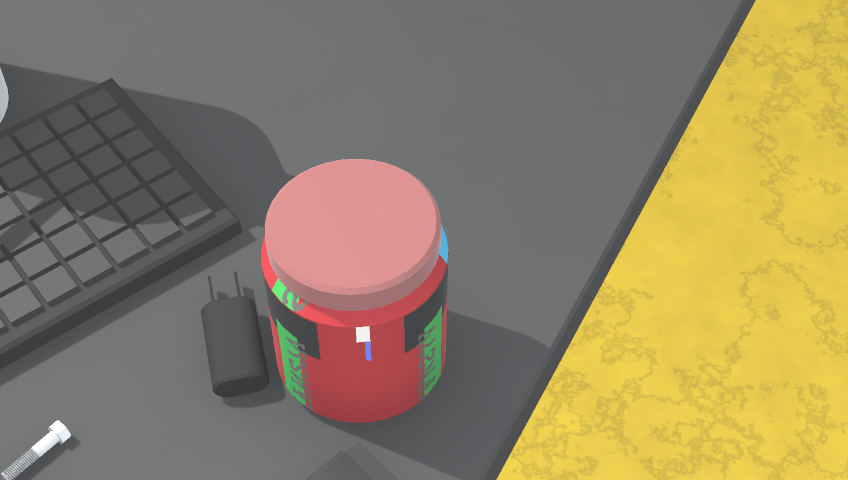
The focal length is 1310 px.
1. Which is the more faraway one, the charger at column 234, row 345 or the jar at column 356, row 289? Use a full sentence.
Of the pair the charger at column 234, row 345 and the jar at column 356, row 289, the one farther out is the charger.
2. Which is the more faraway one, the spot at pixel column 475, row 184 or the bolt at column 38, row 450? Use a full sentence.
Of the pair the spot at pixel column 475, row 184 and the bolt at column 38, row 450, the one farther out is the spot at pixel column 475, row 184.
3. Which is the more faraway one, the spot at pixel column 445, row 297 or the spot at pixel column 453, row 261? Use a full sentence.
Of the pair the spot at pixel column 445, row 297 and the spot at pixel column 453, row 261, the one farther out is the spot at pixel column 453, row 261.
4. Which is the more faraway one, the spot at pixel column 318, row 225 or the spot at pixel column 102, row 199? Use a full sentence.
Of the pair the spot at pixel column 318, row 225 and the spot at pixel column 102, row 199, the one farther out is the spot at pixel column 102, row 199.
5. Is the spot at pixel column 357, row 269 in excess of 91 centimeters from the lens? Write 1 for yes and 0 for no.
0
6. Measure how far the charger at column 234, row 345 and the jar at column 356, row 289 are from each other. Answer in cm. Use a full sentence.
A straight line from the charger at column 234, row 345 to the jar at column 356, row 289 would be 10.8 centimeters long.
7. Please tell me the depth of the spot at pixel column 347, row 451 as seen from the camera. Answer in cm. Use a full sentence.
The estimated depth of the spot at pixel column 347, row 451 from the camera is 58.2 centimeters.
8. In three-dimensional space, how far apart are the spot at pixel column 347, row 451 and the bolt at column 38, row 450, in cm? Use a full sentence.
The Euclidean distance from the spot at pixel column 347, row 451 to the bolt at column 38, row 450 measures 13.7 centimeters.
